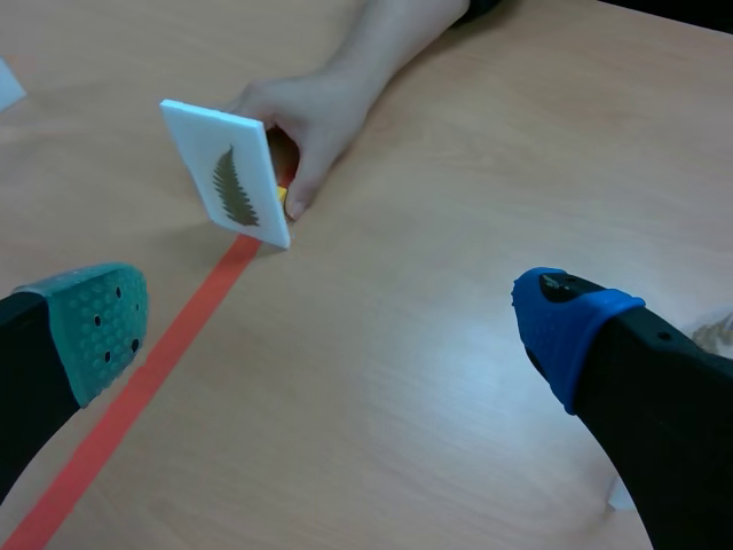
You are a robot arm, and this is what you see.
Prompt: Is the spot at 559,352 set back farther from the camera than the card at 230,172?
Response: No.

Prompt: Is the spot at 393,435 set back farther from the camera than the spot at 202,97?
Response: No.

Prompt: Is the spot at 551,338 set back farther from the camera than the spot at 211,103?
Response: No.

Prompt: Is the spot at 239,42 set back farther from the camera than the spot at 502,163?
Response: Yes.

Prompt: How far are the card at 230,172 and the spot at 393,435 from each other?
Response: About 191 millimetres.

